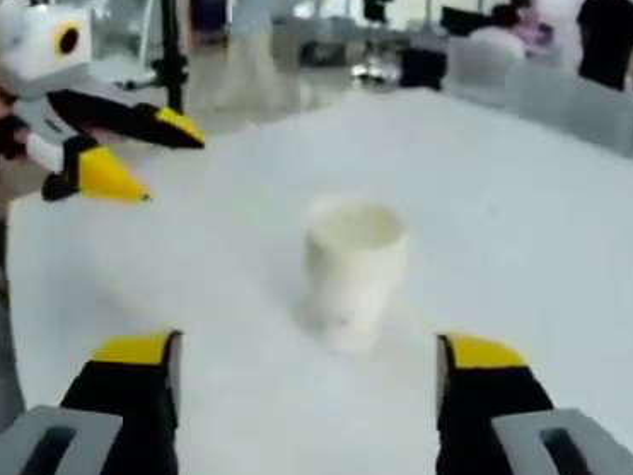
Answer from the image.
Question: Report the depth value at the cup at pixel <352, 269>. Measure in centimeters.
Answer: 24

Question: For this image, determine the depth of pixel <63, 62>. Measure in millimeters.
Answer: 198

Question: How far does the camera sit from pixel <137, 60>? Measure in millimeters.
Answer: 505

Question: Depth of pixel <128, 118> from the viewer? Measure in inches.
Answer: 10

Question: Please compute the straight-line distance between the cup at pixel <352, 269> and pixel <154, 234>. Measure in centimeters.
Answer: 27

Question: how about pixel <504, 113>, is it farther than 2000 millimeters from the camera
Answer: no

